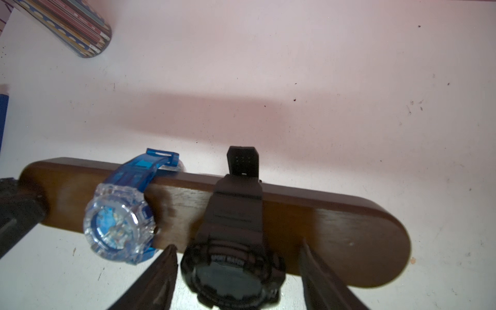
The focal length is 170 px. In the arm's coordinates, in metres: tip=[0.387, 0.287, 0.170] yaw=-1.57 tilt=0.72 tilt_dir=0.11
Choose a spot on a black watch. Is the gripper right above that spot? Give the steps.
Black watch: at (231, 274)
Spot straight below the gripper: (240, 253)
Offset right in the picture ≈ -0.002 m
Offset up in the picture ≈ -0.003 m
Picture right, in the arm's axes = (cos(yaw), sin(yaw)) = (cos(-1.57), sin(-1.57)) = (0.001, -1.000)
Picture up, in the arm's axes = (-sin(yaw), cos(yaw)) = (1.000, 0.001)
Move = offset right × picture right + offset up × picture up = -0.002 × (0.001, -1.000) + (-0.003) × (1.000, 0.001) = (-0.003, 0.002) m
Target = tip + move = (0.387, 0.287) + (-0.003, 0.002) = (0.384, 0.289) m
Distance to move = √((-0.003)² + 0.002²) = 0.004 m
Lined up (within 0.02 m)? 0.004 < 0.02, so yes
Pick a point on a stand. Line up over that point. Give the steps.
Stand: at (335, 227)
Spot straight below the gripper: (240, 253)
Offset right in the picture ≈ 0.051 m
Offset up in the picture ≈ 0.014 m
Picture right, in the arm's axes = (cos(yaw), sin(yaw)) = (cos(-1.57), sin(-1.57)) = (0.001, -1.000)
Picture up, in the arm's axes = (-sin(yaw), cos(yaw)) = (1.000, 0.001)
Move = offset right × picture right + offset up × picture up = 0.051 × (0.001, -1.000) + 0.014 × (1.000, 0.001) = (0.014, -0.051) m
Target = tip + move = (0.387, 0.287) + (0.014, -0.051) = (0.401, 0.236) m
Distance to move = √(0.014² + (-0.051)²) = 0.053 m
Lined up already (within 0.02 m)? 0.053 ≥ 0.02, so no
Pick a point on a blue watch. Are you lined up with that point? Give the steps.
Blue watch: at (118, 227)
Spot straight below the gripper: (240, 253)
Offset right in the picture ≈ -0.064 m
Offset up in the picture ≈ 0.013 m
Picture right, in the arm's axes = (cos(yaw), sin(yaw)) = (cos(-1.57), sin(-1.57)) = (0.001, -1.000)
Picture up, in the arm's axes = (-sin(yaw), cos(yaw)) = (1.000, 0.001)
Move = offset right × picture right + offset up × picture up = -0.064 × (0.001, -1.000) + 0.013 × (1.000, 0.001) = (0.013, 0.064) m
Target = tip + move = (0.387, 0.287) + (0.013, 0.064) = (0.400, 0.351) m
Distance to move = √(0.013² + 0.064²) = 0.065 m
Lined up (within 0.02 m)? 0.065 ≥ 0.02, so no
